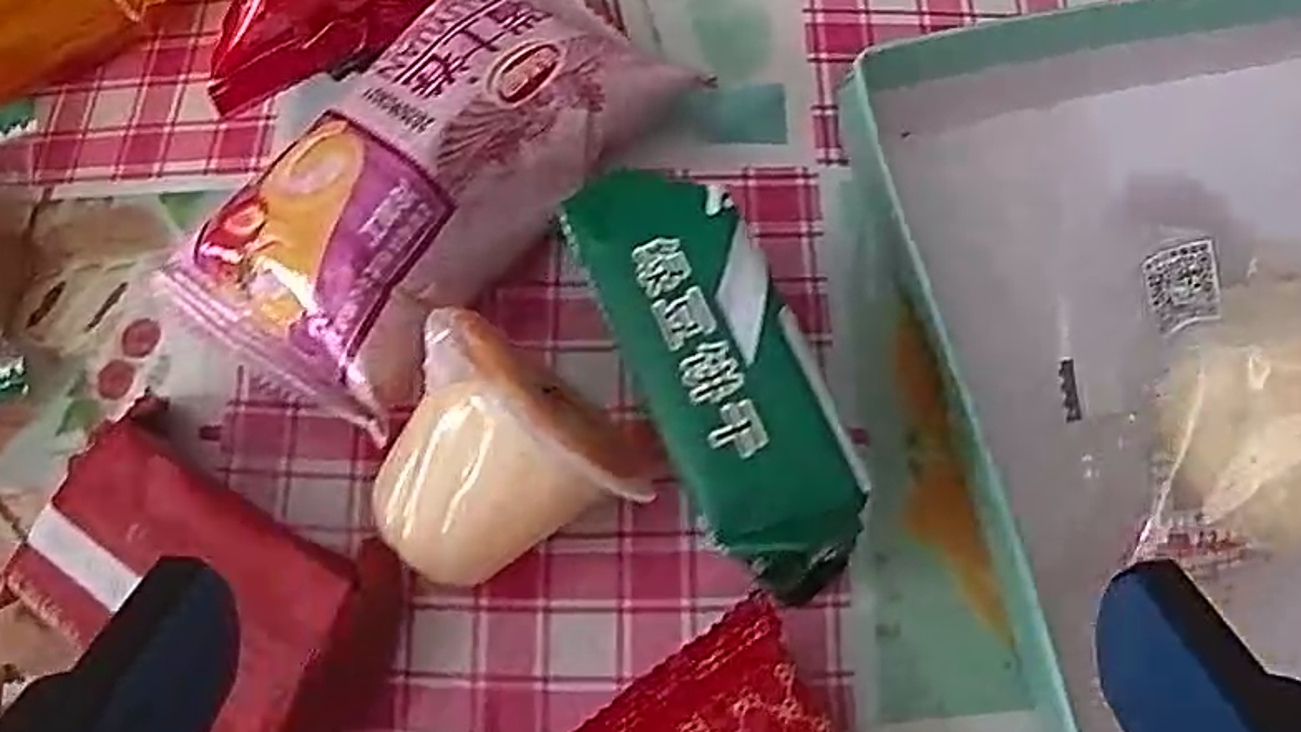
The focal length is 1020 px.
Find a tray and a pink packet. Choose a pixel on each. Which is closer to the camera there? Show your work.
Tray: pixel (1122, 158), depth: about 21.9 cm
Pink packet: pixel (438, 165), depth: about 18.2 cm
Depths: 18.2 < 21.9
Closer to the camera: pink packet
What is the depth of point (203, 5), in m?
0.246
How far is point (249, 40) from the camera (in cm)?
21.8
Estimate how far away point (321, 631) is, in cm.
15.6
